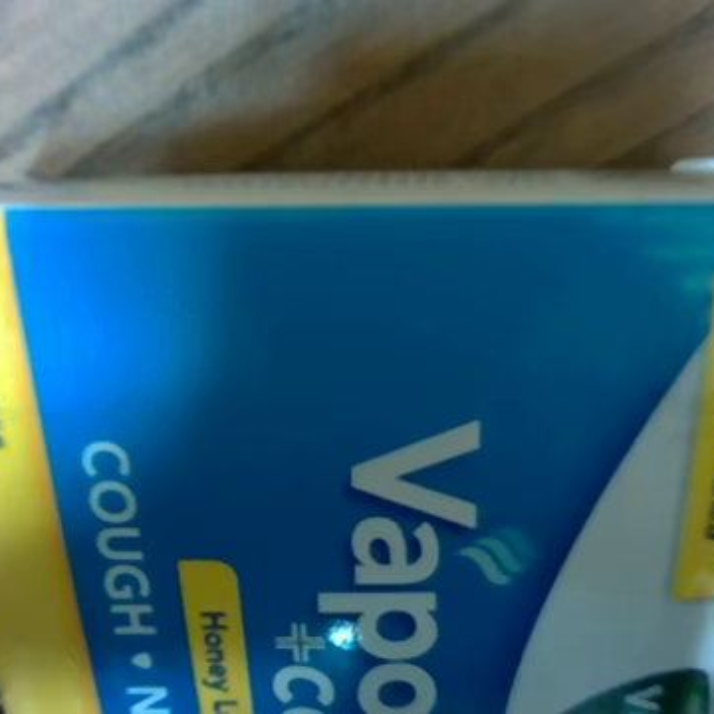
Question: vertical gripper-frame offset to the blue lozenge box near (x=361, y=425)?
A) up by 4 cm
B) down by 4 cm
Answer: A) up by 4 cm

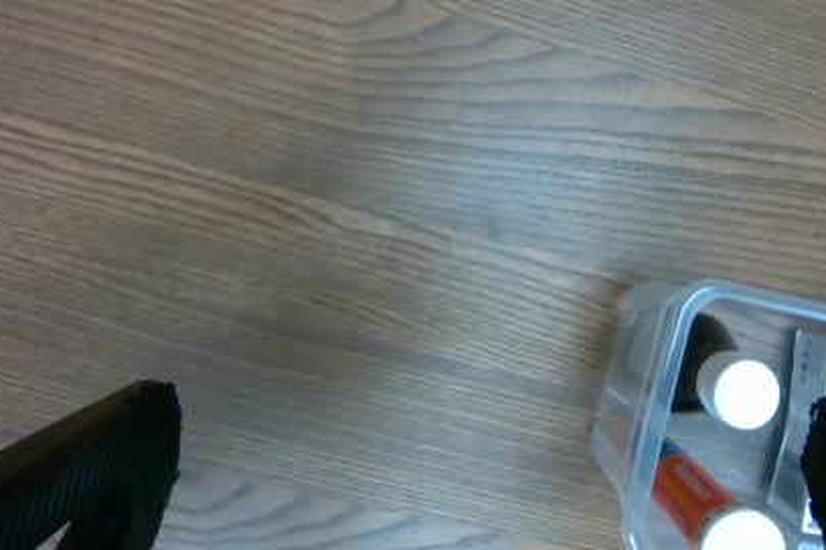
Question: vertical gripper-frame offset to the container near (x=634, y=431)?
A) up by 16 cm
B) down by 16 cm
Answer: B) down by 16 cm

